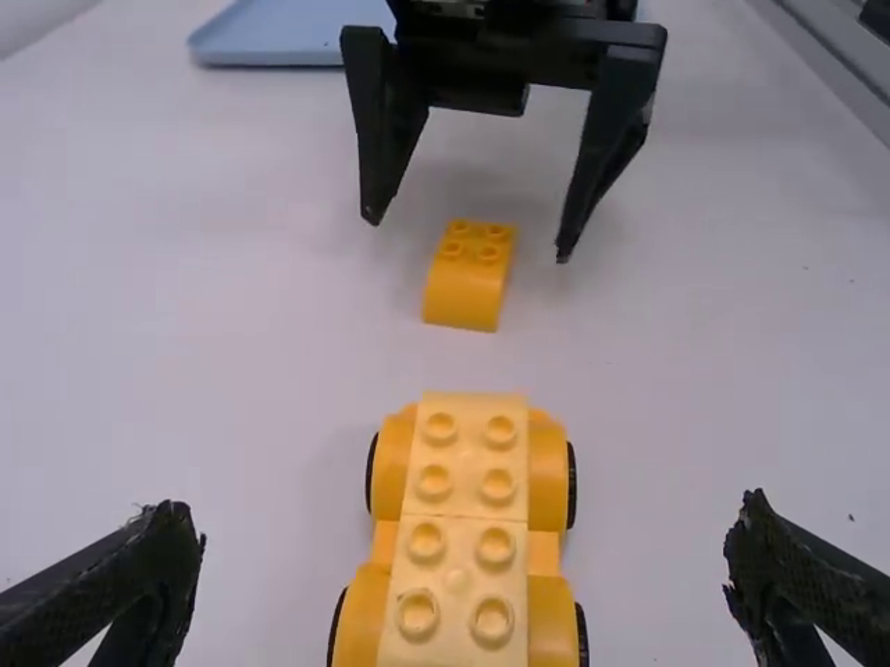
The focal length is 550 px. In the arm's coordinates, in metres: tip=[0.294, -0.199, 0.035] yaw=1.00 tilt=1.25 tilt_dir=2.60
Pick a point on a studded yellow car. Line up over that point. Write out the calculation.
Studded yellow car: pixel (470, 493)
Going straight down, the gripper lands at: (474, 606)
Offset right in the picture ≈ -0.001 m
Offset up in the picture ≈ 0.027 m
Picture right, in the arm's axes = (cos(yaw), sin(yaw)) = (cos(1.00), sin(1.00)) = (0.540, 0.841)
Picture up, in the arm's axes = (-sin(yaw), cos(yaw)) = (-0.841, 0.540)
Move = offset right × picture right + offset up × picture up = -0.001 × (0.540, 0.841) + 0.027 × (-0.841, 0.540) = (-0.023, 0.014) m
Goal = tip + move = (0.294, -0.199) + (-0.023, 0.014) = (0.271, -0.185) m
Distance to move = √((-0.023)² + 0.014²) = 0.027 m
Lined up before moving (within 0.02 m)? 0.027 ≥ 0.02, so no
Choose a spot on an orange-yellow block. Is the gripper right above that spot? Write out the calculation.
Orange-yellow block: pixel (474, 253)
Going straight down, the gripper lands at: (474, 606)
Offset right in the picture ≈ 0.002 m
Offset up in the picture ≈ 0.144 m
Picture right, in the arm's axes = (cos(yaw), sin(yaw)) = (cos(1.00), sin(1.00)) = (0.540, 0.841)
Picture up, in the arm's axes = (-sin(yaw), cos(yaw)) = (-0.841, 0.540)
Move = offset right × picture right + offset up × picture up = 0.002 × (0.540, 0.841) + 0.144 × (-0.841, 0.540) = (-0.120, 0.079) m
Goal = tip + move = (0.294, -0.199) + (-0.120, 0.079) = (0.174, -0.120) m
Distance to move = √((-0.120)² + 0.079²) = 0.144 m
Lined up (within 0.02 m)? 0.144 ≥ 0.02, so no
